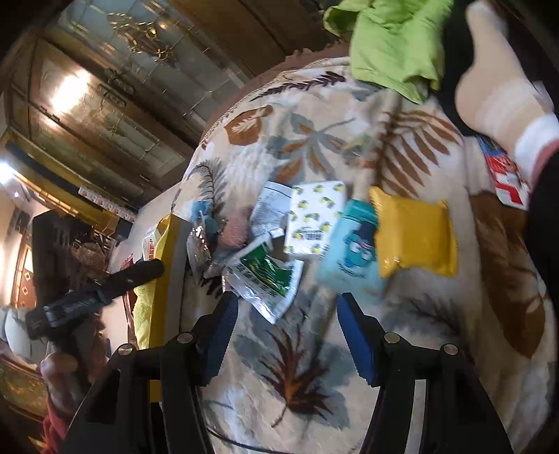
- the leaf-print blanket at (x=290, y=349) depth: 7.3in.
- the yellow packet at (x=412, y=234) camera depth: 4.9in.
- light blue pack (x, y): (x=353, y=244)
